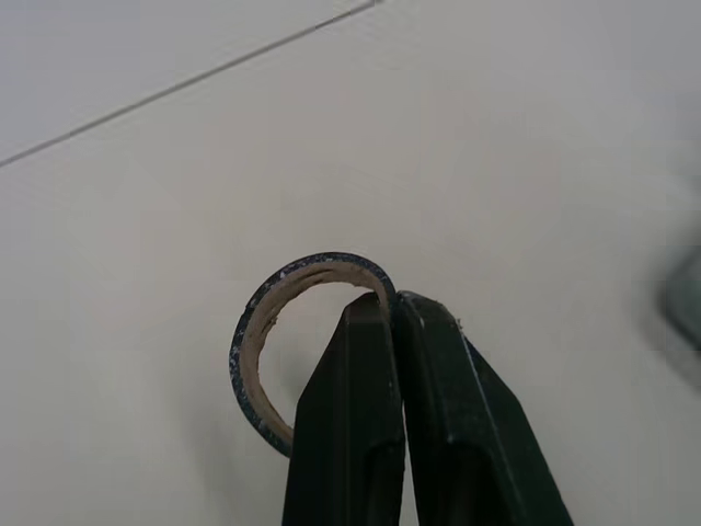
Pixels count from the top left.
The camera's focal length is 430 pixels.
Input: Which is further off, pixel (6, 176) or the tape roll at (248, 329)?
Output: Pixel (6, 176), by depth.
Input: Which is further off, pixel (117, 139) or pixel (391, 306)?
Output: Pixel (117, 139), by depth.
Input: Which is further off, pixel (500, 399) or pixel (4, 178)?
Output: Pixel (4, 178), by depth.
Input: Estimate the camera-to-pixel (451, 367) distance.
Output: Maybe 66 millimetres.
